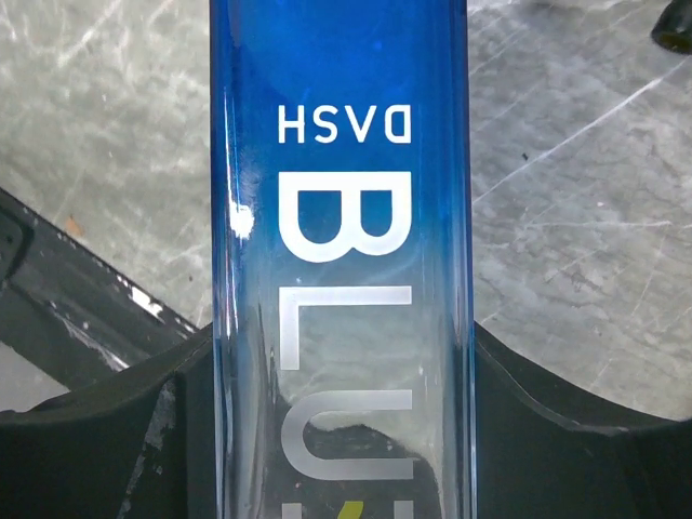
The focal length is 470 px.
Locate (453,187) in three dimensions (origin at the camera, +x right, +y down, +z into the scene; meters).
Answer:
(0.024, -0.016, 0.103)

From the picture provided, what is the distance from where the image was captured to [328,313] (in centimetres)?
10.2

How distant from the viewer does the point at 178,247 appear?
387mm

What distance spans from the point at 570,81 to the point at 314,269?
0.926ft

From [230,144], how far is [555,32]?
0.285 metres

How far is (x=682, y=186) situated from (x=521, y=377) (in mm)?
292

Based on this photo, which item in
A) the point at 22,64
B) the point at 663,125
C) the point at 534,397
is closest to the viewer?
the point at 534,397

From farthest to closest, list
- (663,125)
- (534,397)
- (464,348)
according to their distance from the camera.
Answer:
(663,125)
(464,348)
(534,397)

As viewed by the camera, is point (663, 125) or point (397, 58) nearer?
point (397, 58)

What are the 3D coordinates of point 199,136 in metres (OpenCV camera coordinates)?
(-0.113, -0.095, 0.369)

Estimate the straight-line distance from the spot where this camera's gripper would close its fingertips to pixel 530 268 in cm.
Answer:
22.0

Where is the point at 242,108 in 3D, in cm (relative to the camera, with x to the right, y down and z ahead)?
(-2.3, -3.3, 10.4)

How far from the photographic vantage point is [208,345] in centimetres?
10.9

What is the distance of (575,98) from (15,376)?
52.0cm

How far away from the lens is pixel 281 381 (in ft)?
0.334

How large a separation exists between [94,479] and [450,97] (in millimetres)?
95

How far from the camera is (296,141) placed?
4.06 inches

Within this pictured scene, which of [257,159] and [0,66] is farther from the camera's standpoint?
[0,66]

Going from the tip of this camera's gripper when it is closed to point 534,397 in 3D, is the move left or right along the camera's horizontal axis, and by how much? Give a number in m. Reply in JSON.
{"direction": "right", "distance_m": 0.030}

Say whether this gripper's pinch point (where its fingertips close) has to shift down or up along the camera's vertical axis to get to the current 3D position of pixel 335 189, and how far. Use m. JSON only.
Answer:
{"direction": "up", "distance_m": 0.033}

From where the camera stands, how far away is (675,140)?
11.59 inches

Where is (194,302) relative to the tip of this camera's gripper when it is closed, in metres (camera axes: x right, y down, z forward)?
(-0.126, 0.017, 0.242)

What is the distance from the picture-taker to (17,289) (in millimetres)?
425

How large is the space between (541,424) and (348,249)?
0.053 meters

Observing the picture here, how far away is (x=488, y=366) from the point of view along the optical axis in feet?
0.316

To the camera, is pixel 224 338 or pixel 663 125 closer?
pixel 224 338

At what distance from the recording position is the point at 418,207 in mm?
102
